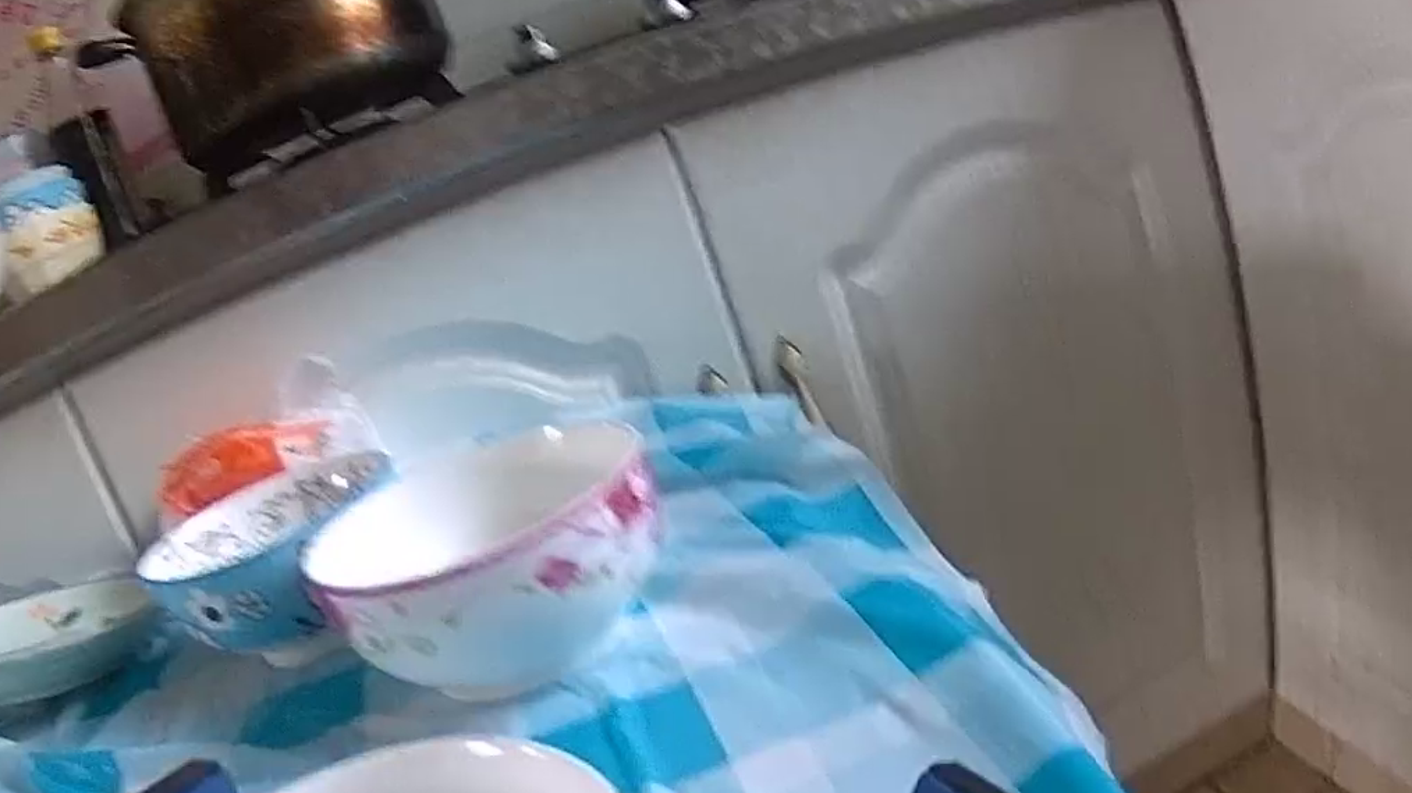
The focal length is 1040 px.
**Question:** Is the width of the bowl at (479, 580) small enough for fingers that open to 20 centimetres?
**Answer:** Yes

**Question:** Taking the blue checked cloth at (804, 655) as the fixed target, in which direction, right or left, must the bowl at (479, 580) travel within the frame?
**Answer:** Right

